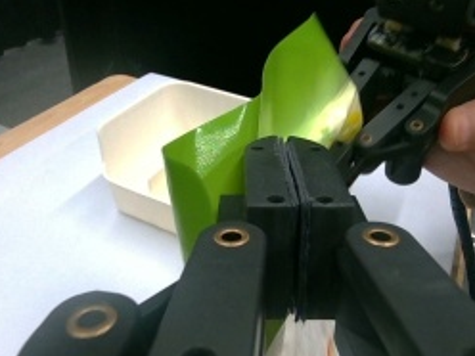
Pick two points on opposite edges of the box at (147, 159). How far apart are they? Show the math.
Real size ≈ 16.0 cm
Opposite edges: (119, 210), (190, 83)
Size in pixels = √((190 - 119)² + (210 - 83)²) = 145 px
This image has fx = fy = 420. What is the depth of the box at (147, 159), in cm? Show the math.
Distance from the camera = focal length · real size / size in pixels = 420 · 16.0 / 145 = 46.3 cm
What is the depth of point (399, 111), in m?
0.183
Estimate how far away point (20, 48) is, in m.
2.370
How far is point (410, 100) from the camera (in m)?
0.185
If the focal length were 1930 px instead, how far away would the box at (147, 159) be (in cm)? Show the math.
Distance from the camera = focal length · real size / size in pixels = 1930 · 16.0 / 145 = 213.0 cm
